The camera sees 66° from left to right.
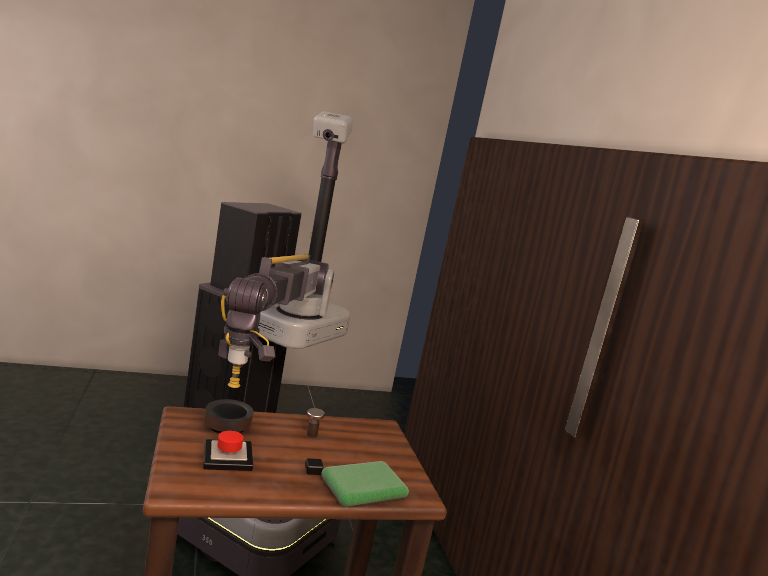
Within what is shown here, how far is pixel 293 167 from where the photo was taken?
10.881ft

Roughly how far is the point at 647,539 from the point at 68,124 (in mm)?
3054

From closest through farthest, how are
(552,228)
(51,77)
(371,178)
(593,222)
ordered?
1. (593,222)
2. (552,228)
3. (51,77)
4. (371,178)

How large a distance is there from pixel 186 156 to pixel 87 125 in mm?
489

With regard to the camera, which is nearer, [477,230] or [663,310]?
[663,310]

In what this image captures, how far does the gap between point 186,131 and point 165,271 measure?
768 millimetres

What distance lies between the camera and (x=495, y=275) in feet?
7.384

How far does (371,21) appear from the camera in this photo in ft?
10.539

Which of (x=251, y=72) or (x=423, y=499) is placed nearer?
(x=423, y=499)

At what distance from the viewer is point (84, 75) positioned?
2944 millimetres

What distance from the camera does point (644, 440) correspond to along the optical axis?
4.669 ft

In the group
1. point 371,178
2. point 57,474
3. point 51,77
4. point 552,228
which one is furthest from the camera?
point 371,178

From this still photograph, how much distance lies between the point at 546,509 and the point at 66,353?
2711 mm

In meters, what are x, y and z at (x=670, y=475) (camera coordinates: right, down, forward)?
(0.642, 0.420, 1.335)

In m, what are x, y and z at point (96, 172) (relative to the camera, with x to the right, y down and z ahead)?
(-1.483, -0.596, 3.074)

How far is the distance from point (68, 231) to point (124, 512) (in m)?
1.587

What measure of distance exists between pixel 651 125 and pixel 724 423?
2.746 feet

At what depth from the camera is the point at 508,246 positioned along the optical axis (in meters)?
2.182

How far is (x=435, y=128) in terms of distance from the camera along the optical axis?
11.348 ft

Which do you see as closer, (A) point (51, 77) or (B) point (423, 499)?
(B) point (423, 499)

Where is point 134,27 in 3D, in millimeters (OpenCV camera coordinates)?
(-1231, -1286, 2942)

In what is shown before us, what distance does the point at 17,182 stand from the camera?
9.830 feet

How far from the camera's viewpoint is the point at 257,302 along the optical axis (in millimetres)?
1165
